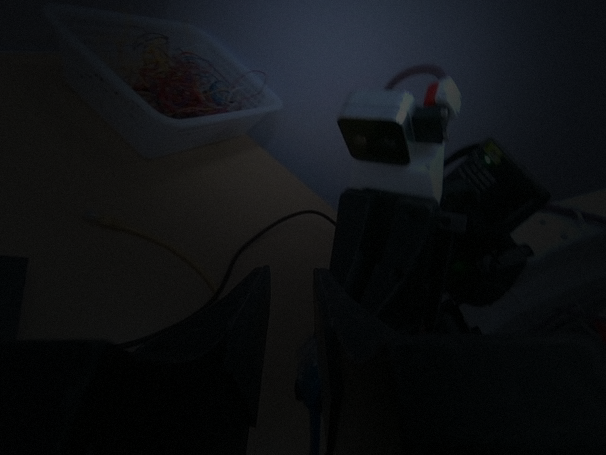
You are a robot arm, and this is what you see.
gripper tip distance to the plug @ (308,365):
5.6cm.
